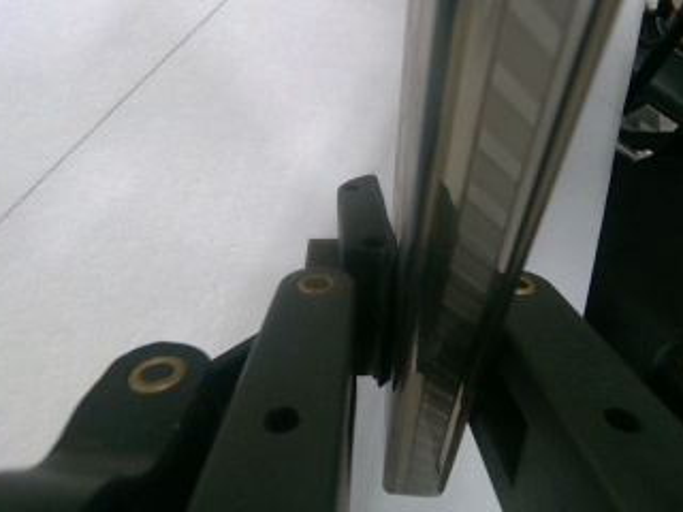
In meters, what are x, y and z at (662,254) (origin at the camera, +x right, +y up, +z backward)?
(0.153, 0.001, -0.213)

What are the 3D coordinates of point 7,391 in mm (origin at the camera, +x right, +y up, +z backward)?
(-89, -36, -126)

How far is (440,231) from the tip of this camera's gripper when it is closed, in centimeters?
5.2

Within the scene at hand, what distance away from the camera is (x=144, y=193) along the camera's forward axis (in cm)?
15.7

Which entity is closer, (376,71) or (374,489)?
(374,489)

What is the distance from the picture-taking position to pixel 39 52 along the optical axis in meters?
0.163

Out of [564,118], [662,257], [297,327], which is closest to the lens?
[564,118]

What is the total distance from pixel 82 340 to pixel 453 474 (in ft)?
0.408

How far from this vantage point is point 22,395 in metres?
0.127

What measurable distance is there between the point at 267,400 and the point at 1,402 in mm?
109

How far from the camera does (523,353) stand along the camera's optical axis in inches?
2.50

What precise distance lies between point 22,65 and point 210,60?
62 mm

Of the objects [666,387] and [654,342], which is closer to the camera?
[666,387]

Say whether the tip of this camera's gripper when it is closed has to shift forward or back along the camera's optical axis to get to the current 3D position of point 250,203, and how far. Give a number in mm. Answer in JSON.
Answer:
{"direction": "forward", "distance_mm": 59}

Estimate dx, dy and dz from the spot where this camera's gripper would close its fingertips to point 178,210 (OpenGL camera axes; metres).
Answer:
(-0.064, 0.011, -0.051)

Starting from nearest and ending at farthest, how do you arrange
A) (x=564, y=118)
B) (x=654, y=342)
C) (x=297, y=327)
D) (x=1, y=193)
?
(x=564, y=118) < (x=297, y=327) < (x=1, y=193) < (x=654, y=342)

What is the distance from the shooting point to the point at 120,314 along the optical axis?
141 millimetres

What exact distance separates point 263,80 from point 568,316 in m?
0.157

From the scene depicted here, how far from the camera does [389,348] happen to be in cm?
9.1

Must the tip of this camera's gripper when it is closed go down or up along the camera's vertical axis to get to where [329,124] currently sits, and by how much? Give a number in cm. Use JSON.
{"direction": "up", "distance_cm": 4.9}

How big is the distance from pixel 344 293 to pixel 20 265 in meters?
0.111

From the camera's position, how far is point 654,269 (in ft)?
0.685

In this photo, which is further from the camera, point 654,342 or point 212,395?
point 654,342

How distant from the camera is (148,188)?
0.157m

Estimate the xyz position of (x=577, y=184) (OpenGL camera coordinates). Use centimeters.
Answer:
(11.7, 3.5, -22.4)

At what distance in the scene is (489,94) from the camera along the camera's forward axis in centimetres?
4.5

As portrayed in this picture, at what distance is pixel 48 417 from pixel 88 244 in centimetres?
5.1
